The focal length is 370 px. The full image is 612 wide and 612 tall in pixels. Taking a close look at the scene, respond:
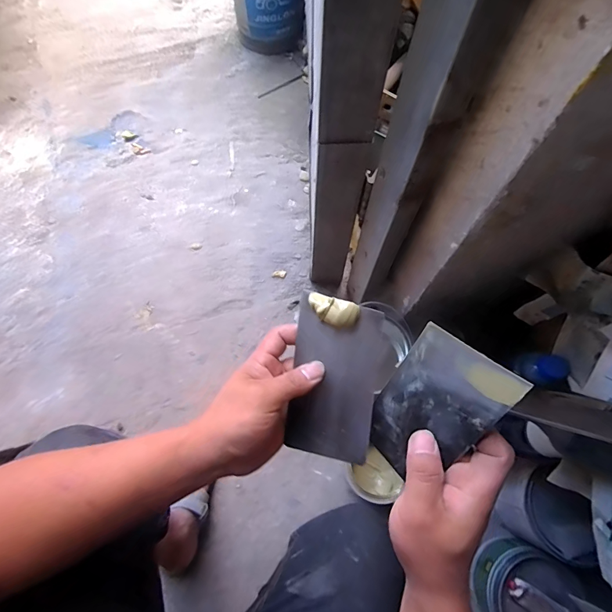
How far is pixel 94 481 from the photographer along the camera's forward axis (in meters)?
0.28

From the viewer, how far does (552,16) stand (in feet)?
0.91

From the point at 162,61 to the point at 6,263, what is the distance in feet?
3.41

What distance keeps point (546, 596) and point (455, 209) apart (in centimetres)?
64.7

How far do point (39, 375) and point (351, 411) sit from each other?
2.750 ft

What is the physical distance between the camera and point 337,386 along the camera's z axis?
316 mm

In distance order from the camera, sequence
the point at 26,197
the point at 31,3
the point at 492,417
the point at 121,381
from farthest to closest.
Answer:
the point at 31,3 > the point at 26,197 > the point at 121,381 > the point at 492,417

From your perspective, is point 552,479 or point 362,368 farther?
point 552,479

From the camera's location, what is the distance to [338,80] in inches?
16.56

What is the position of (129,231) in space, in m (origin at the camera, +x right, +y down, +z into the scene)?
(-0.513, -0.215, 1.066)

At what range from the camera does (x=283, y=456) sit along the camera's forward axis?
764 mm

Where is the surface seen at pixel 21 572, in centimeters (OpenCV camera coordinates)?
(-21.1, 19.8, 27.2)

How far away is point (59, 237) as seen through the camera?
1083 millimetres

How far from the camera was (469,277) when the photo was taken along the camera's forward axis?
620 mm

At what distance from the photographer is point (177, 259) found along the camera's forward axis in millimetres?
993

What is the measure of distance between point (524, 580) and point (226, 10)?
2.15 meters

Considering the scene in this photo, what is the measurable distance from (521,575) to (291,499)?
0.43 metres

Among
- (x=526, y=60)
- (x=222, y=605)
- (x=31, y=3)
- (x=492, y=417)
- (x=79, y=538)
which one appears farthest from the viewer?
(x=31, y=3)

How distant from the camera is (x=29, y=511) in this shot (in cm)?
26.8

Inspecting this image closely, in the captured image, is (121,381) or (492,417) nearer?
(492,417)

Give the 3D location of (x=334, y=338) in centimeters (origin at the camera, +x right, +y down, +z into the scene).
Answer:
(2.5, 2.8, 31.9)

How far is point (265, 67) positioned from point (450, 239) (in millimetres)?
1365

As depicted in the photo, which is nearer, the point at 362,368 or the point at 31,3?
the point at 362,368
